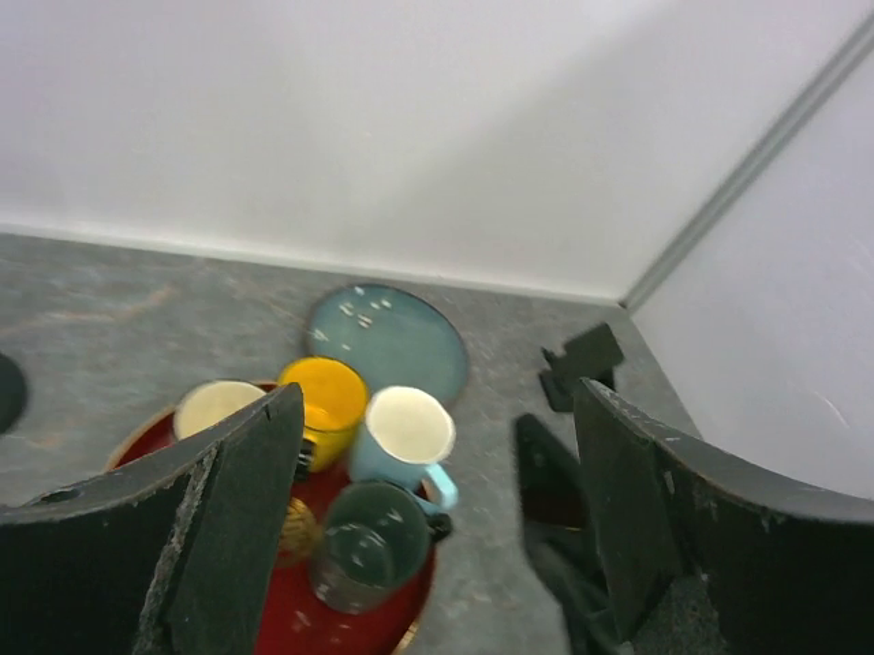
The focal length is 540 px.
Question: If only the left half of the picture were blacked out, would the red tray at (298, 627) be mostly blacked out too?
A) no
B) yes
Answer: B

Question: Starting at the middle of the photo, does the path to the red tray at (298, 627) head towards or away from the right border?
A) away from
B) towards
Answer: A

